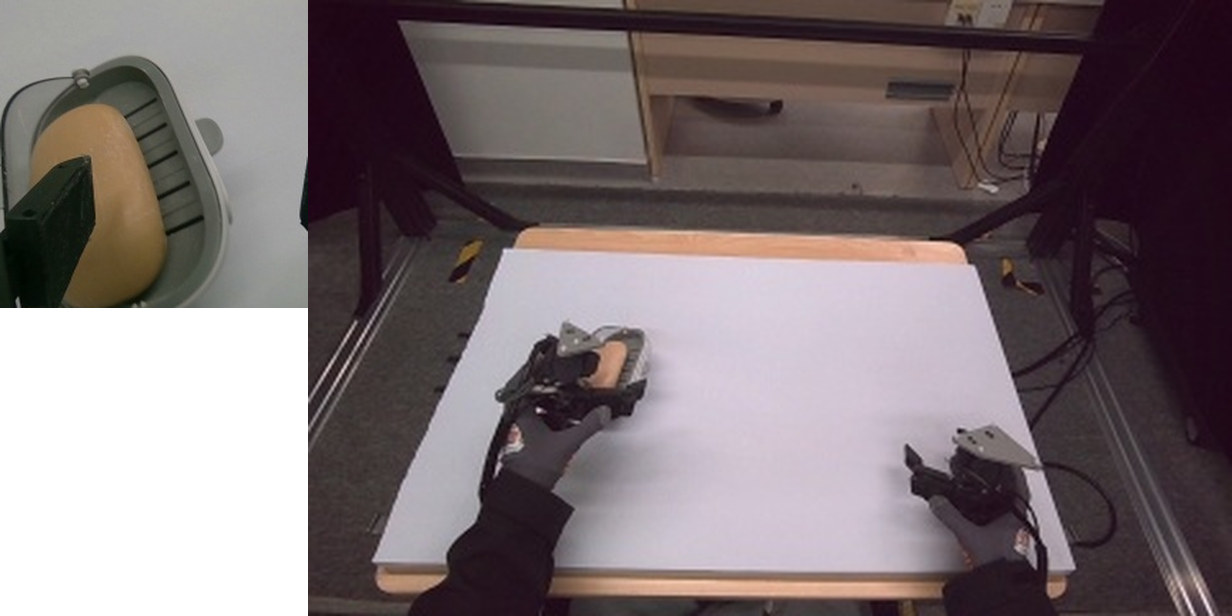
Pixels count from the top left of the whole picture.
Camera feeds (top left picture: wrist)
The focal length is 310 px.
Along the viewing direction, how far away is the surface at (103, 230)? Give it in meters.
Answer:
0.113
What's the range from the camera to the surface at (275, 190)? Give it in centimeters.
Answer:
18.4
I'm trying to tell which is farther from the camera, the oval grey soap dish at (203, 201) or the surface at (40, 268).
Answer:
oval grey soap dish at (203, 201)
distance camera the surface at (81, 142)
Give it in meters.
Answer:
0.136
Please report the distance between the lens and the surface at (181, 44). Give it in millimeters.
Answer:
249
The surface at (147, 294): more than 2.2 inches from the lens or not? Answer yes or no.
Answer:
yes
